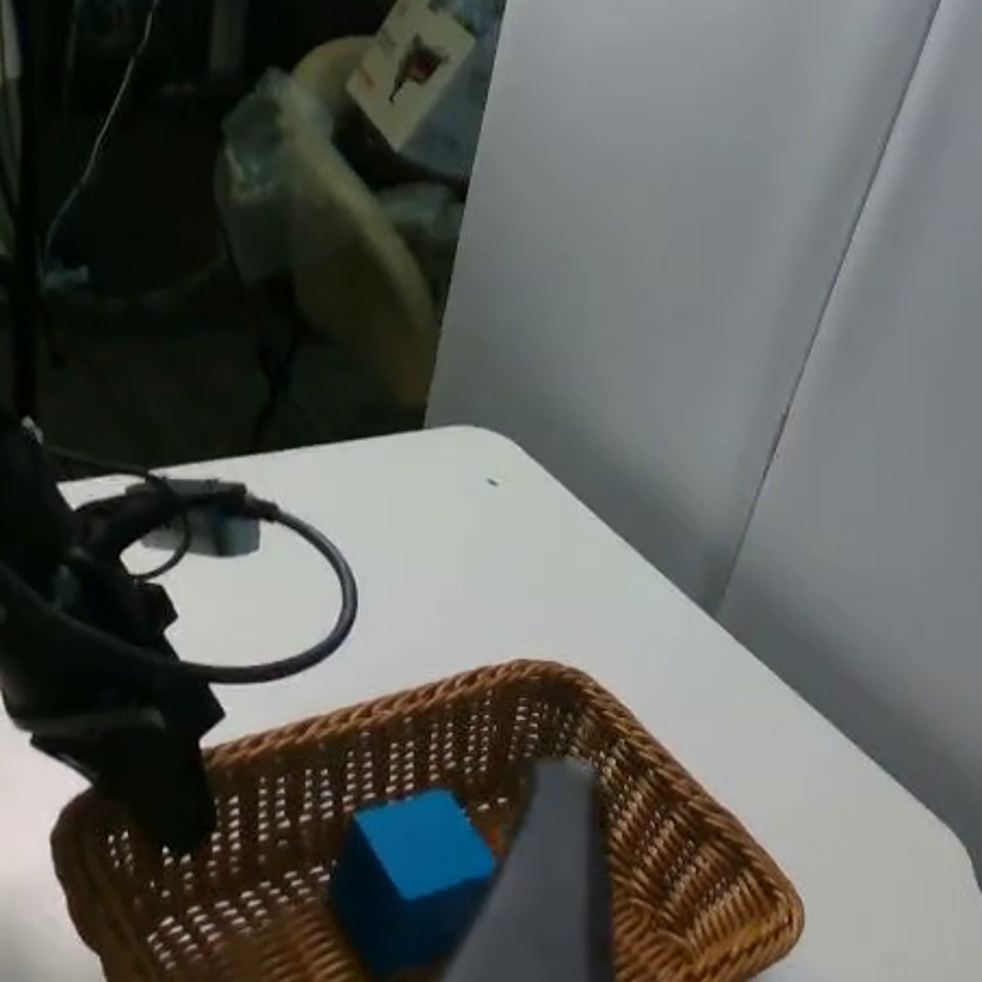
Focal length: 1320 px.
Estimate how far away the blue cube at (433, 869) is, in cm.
60.9
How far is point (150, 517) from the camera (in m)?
0.55
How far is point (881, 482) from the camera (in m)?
0.83
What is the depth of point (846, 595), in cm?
87.0
